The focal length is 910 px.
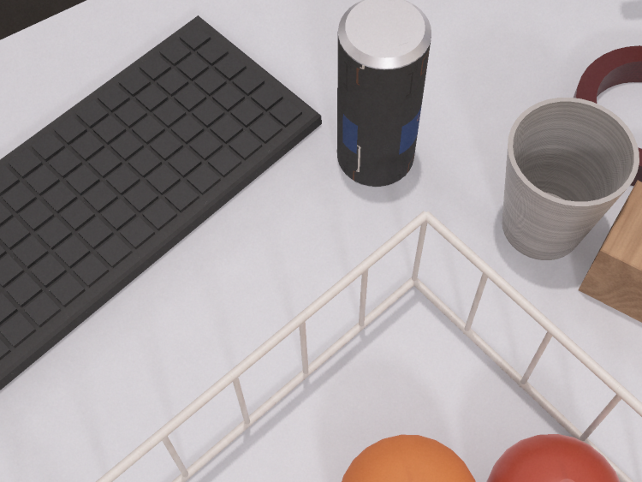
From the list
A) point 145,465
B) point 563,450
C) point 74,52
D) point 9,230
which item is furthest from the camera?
point 74,52

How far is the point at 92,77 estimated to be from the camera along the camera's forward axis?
2.192 ft

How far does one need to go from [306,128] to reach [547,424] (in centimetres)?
25.2

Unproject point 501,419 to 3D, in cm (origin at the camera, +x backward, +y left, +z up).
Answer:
(-54.4, -10.7, -10.7)

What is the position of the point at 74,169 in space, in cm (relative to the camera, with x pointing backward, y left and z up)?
(-61.2, 16.6, 4.8)

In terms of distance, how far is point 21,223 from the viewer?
59.5 centimetres

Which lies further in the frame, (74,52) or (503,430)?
(74,52)

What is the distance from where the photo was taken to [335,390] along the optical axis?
1.816ft

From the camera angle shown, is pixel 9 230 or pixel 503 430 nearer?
pixel 503 430

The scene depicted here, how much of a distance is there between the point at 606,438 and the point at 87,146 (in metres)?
0.382

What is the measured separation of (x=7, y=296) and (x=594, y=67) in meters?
0.423

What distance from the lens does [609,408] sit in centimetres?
47.9

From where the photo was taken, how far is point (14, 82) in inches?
26.24

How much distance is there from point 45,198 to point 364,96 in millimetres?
224

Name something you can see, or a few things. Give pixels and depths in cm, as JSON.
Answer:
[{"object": "cup", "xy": [567, 169], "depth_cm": 58.9}, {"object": "can", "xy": [380, 88], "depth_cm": 52.1}]

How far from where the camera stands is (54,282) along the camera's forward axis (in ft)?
1.884

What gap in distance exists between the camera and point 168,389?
0.555 metres

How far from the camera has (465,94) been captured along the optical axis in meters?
0.657
